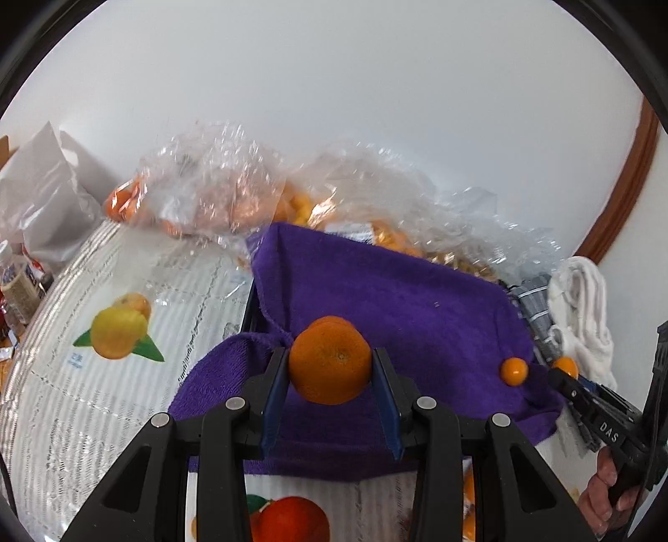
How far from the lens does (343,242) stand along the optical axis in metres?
0.265

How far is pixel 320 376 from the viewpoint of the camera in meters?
0.103

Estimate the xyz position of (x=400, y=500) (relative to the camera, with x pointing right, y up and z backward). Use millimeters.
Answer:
(48, -148, -129)

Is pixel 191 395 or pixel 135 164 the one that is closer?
pixel 191 395

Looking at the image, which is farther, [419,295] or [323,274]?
[419,295]

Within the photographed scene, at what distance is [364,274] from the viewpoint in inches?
10.85

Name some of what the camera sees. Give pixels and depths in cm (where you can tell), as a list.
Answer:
- small orange (514, 370): 21.8 cm
- tablecloth (84, 375)
- white bag (46, 188)
- purple towel (409, 300): 28.1 cm

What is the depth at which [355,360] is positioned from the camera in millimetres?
106

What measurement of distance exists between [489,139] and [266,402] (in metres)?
0.433

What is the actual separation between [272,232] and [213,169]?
100mm

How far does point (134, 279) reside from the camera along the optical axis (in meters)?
0.186

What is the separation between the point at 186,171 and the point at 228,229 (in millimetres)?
85

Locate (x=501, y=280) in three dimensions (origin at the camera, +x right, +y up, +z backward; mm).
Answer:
(308, 16, -394)

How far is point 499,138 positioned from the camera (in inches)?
11.28

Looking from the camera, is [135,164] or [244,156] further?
[135,164]

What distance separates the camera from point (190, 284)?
207 millimetres

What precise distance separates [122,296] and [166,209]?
101mm

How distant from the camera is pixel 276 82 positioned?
24.2cm
